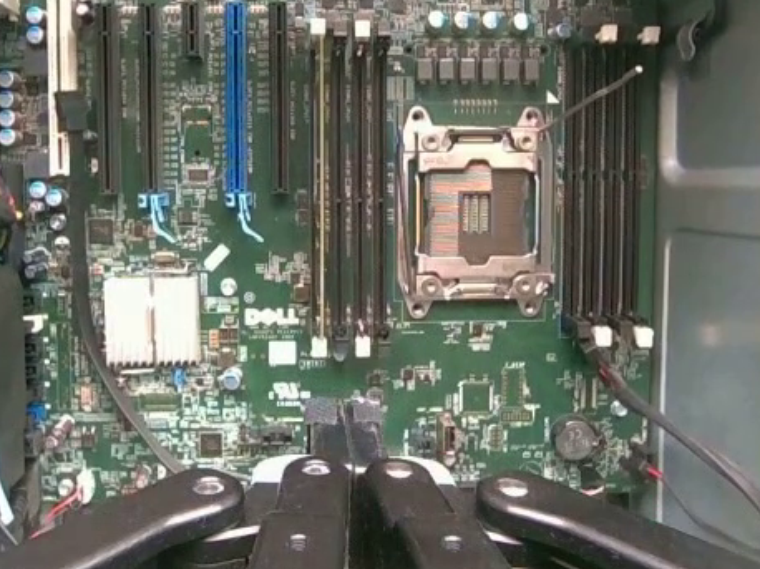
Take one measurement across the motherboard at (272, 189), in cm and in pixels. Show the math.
Physical span ≈ 30.7 cm
Endpoints: (28, 193), (652, 185)
Apparent span = √((652 − 28)² + (193 − 185)²) = 624 px
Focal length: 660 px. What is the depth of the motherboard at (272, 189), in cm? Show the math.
Depth = focal length × physical span / apparent span = 660 × 30.7 / 624 = 32.5 cm
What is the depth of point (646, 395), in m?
0.332
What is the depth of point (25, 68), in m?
0.311
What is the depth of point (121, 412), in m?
0.310
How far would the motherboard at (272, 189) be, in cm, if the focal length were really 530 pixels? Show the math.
Depth = focal length × physical span / apparent span = 530 × 30.7 / 624 = 26.1 cm
